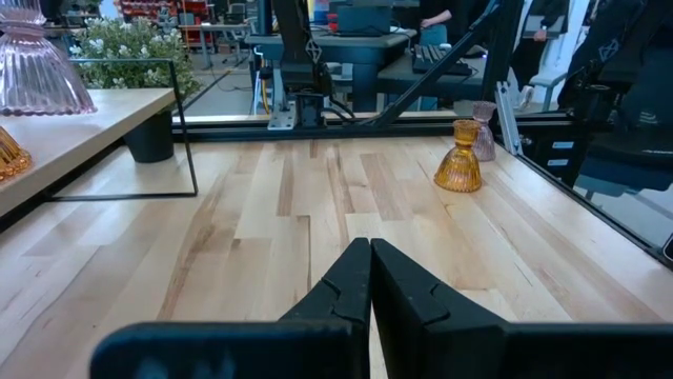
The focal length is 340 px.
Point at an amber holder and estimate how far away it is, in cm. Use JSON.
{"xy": [15, 157], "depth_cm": 20.0}
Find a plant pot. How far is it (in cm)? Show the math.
Position in the image: (148, 140)
Edges: (130, 152), (170, 131)
Apparent span = sqrt((170 - 130)^2 + (152 - 131)^2) = 45 px
True span: about 7.3 cm
Depth = focal length * true span / apparent span = 340 * 7.3 / 45 = 55.2 cm
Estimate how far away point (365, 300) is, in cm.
6.6
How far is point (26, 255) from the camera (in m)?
0.363
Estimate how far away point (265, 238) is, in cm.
39.0
